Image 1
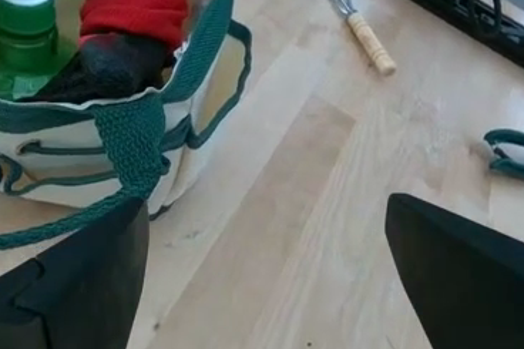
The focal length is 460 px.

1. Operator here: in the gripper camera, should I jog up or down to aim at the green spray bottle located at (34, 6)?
up
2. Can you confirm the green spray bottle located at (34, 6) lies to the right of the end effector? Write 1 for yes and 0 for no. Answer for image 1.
0
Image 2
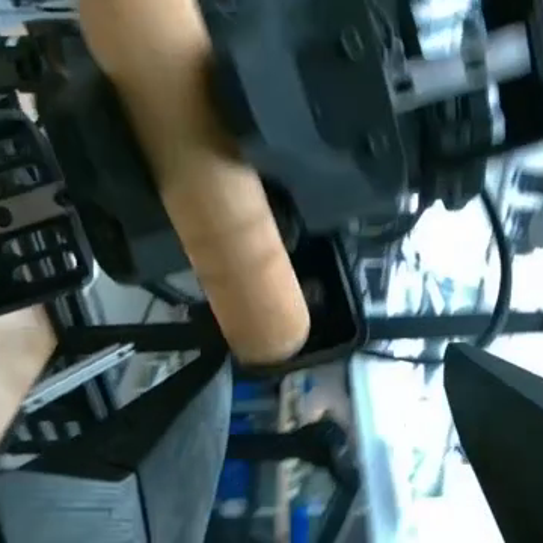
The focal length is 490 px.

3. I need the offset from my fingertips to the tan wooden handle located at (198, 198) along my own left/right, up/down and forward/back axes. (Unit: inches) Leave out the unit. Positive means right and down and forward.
(-1.0, -1.6, -0.6)
